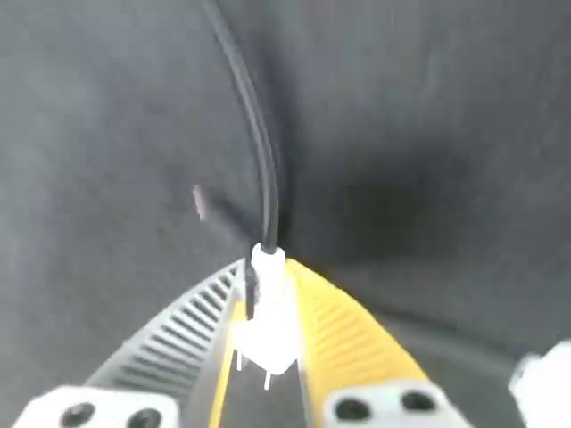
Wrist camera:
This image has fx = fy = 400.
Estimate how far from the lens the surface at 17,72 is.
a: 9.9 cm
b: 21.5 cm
a
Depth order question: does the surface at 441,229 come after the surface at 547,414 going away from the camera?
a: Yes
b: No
b
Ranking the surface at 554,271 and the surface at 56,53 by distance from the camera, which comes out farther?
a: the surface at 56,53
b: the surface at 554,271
b
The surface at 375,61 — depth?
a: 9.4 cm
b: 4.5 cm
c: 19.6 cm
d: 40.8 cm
a
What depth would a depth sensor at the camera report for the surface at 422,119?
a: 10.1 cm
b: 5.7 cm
a
